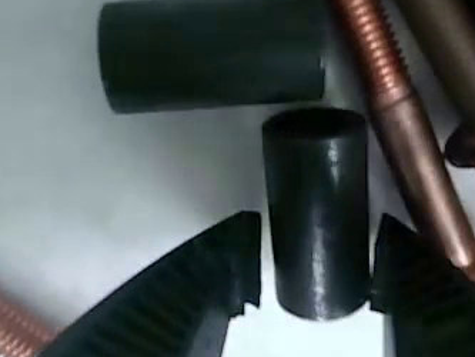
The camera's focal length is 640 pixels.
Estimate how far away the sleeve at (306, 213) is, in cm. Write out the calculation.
Real size ≈ 1.7 cm
Opposite edges: (269, 214), (369, 213)
Size in pixels = √((369 − 269)² + (214 − 213)²) = 100 px
Distance from the camera = focal length × real size / size in pixels = 640 × 1.7 / 100 = 10.9 cm
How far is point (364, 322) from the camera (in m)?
0.131
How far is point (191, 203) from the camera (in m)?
0.121
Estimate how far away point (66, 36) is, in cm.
11.0
